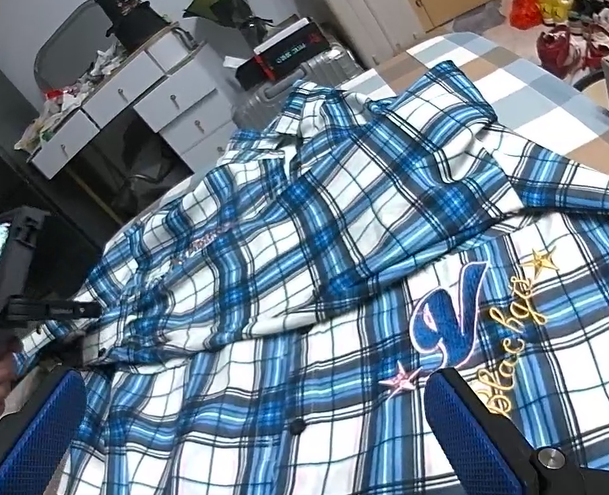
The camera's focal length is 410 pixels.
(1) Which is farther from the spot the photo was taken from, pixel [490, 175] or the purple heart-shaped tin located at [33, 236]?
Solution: not in view
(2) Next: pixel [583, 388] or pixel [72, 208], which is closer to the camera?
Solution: pixel [583, 388]
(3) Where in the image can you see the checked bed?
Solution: [541, 103]
